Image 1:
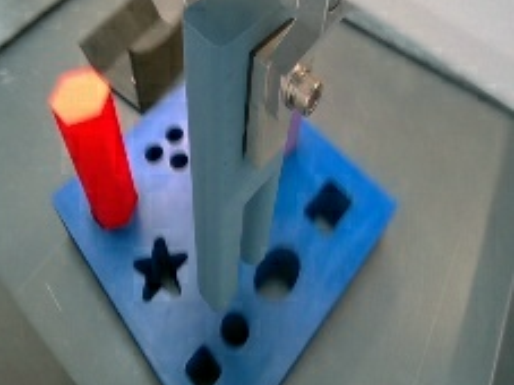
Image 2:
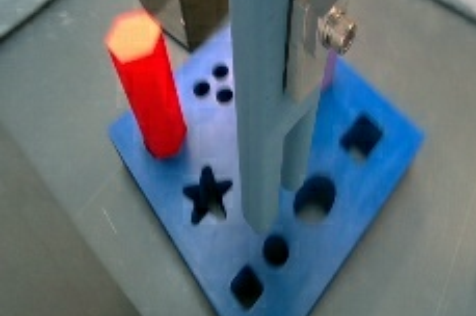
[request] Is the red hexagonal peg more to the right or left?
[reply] Left
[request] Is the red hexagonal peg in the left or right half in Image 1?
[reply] Left
